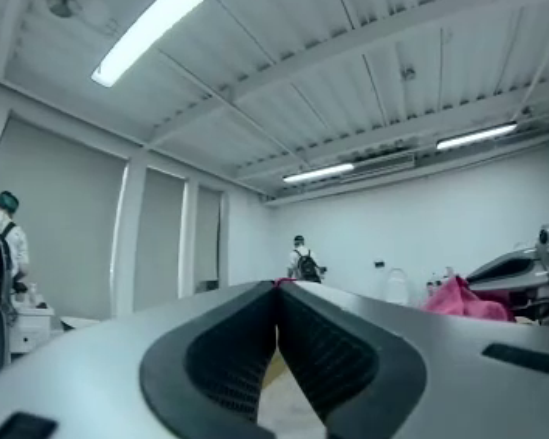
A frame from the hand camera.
I want to know how far the spot at pixel column 444, row 115 is from the towel @ column 467, row 300. Round it. 3.3 m
how far apart the spot at pixel column 258, row 16 and the spot at pixel column 329, row 149
Round it. 2.3 m
Does the camera see the towel @ column 467, row 300 at a greater distance than the spot at pixel column 258, row 16? nope
